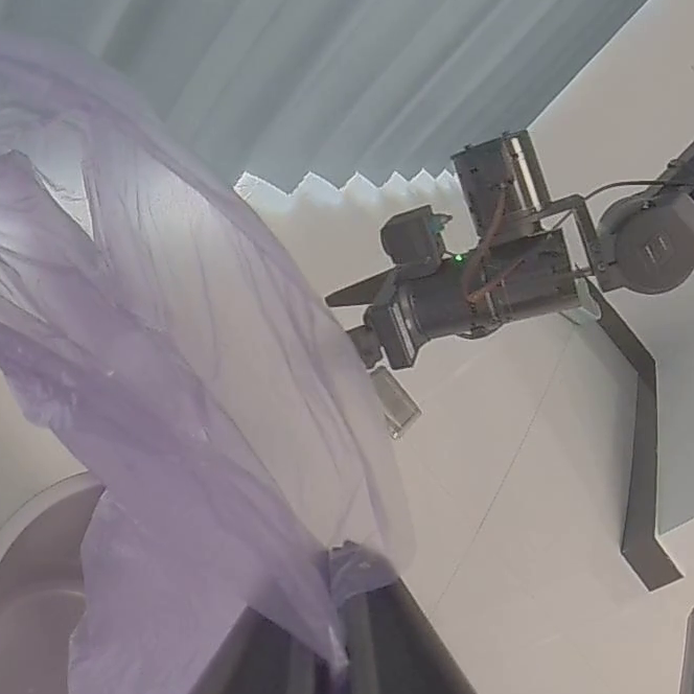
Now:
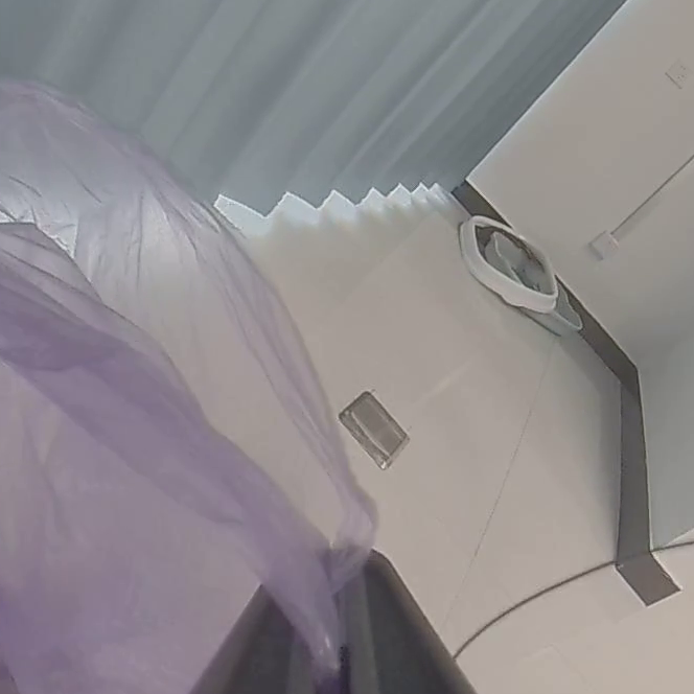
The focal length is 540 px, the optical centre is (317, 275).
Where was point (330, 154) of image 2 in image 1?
[353, 136]
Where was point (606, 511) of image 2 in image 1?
[615, 496]
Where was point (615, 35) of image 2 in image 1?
[641, 26]
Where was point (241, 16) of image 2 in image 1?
[268, 5]
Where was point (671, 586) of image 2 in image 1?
[674, 573]
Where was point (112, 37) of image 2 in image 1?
[147, 23]
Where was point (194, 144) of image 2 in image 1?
[223, 126]
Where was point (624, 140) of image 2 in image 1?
[648, 132]
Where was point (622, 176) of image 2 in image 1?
[645, 167]
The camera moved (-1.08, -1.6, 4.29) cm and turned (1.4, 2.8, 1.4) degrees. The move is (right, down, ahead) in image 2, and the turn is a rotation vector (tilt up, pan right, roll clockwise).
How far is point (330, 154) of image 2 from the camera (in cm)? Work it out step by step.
Same point in image 1: (353, 136)
Lens distortion: small
Without the rotation = (353, 136) rotated by (-1.4, -2.8, -1.4) degrees = (323, 150)
Disparity in x = 323 - 330 = -7 px, too small to triangulate
Depth by eye: about 113.9 cm
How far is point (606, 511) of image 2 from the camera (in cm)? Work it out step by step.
Same point in image 1: (615, 496)
Lens distortion: too large to triangulate
Depth by eye: about 120.6 cm
